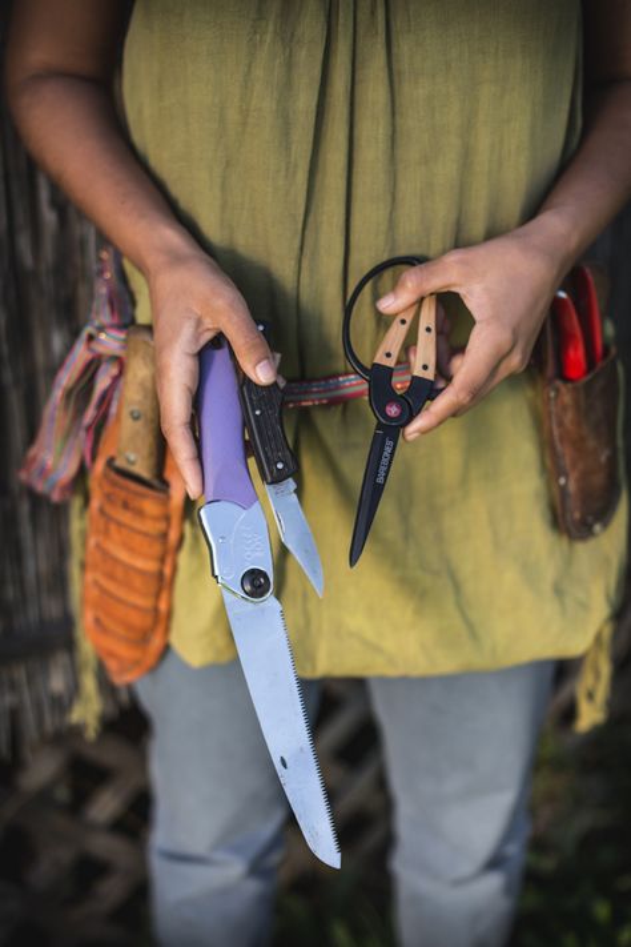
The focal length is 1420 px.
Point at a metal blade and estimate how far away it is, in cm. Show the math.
Location: (282, 717)
Edges: (245, 600), (330, 866)
Apparent size = sqrt((330 - 245)^2 + (866 - 600)^2) = 279 px
Physical size: about 18.5 cm
Depth = focal length * physical size / apparent size = 1420 * 18.5 / 279 = 94.2 cm
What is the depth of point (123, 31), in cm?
104.7
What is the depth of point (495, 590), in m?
1.135
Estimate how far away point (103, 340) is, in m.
1.096
